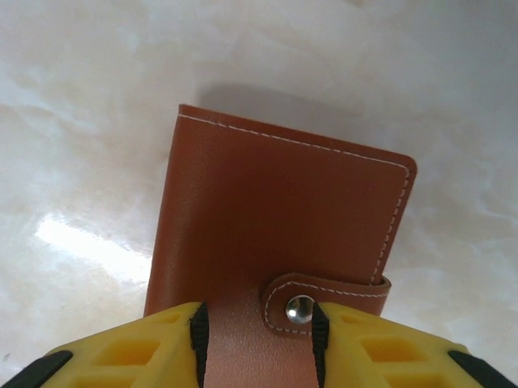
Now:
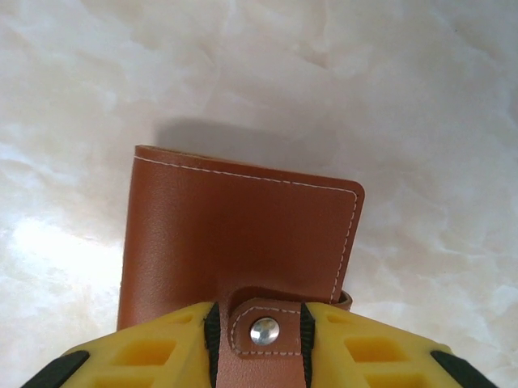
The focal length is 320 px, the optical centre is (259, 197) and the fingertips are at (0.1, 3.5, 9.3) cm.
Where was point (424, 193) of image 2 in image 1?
[465, 148]
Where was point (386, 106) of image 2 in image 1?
[426, 50]
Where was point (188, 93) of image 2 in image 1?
[215, 35]
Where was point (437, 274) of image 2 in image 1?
[478, 239]
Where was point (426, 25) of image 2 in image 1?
out of view
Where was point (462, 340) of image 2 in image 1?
[504, 314]
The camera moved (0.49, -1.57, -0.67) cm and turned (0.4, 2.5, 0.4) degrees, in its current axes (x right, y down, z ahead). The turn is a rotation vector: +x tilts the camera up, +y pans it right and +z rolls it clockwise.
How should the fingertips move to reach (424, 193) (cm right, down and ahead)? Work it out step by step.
Match in image 1: (465, 148)
Lens distortion: small
Corrected for the turn = (465, 148) rotated by (-0.4, -2.5, -0.4) degrees = (445, 150)
Disparity in y = 150 - 193 = -43 px
Pixels from centre = 150 - 197 = -47 px
Depth = (focal length * move down - pixels from centre * move ahead) / disparity = (320 * (-1.57) - (-47) * (-0.67)) / (-43) = (-502.4 - 31.49) / (-43) = -533.89 / (-43) = 12.4 cm
Right of the camera = (x - centre x) * depth / focal length = (424 - 259) * 12.4 / 320 = 6.4 cm
Down from the camera = (y - centre y) * depth / focal length = (193 - 197) * 12.4 / 320 = -0.2 cm
Offset = (right, down, depth) - fingertips = (6.4, -0.2, 12.4) - (0.1, 3.5, 9.3) = (6.3, -3.7, 3.1) cm
Would the fingertips close on that exact spot? no
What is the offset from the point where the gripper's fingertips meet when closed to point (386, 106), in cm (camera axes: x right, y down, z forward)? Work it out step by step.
Match in image 1: (426, 50)
Lens distortion: small
Corrected for the turn = (426, 50) rotated by (-0.4, -2.5, -0.4) degrees = (407, 55)
Disparity in y = 55 - 106 = -51 px
Pixels from centre = 55 - 197 = -142 px
Depth = (focal length * move down - pixels from centre * move ahead) / disparity = (320 * (-1.57) - (-142) * (-0.67)) / (-51) = (-502.4 - 95.14) / (-51) = -597.54 / (-51) = 11.7 cm
Right of the camera = (x - centre x) * depth / focal length = (386 - 259) * 11.7 / 320 = 4.6 cm
Down from the camera = (y - centre y) * depth / focal length = (106 - 197) * 11.7 / 320 = -3.3 cm
Offset = (right, down, depth) - fingertips = (4.6, -3.3, 11.7) - (0.1, 3.5, 9.3) = (4.5, -6.8, 2.4) cm
Would the fingertips close on that exact spot? no
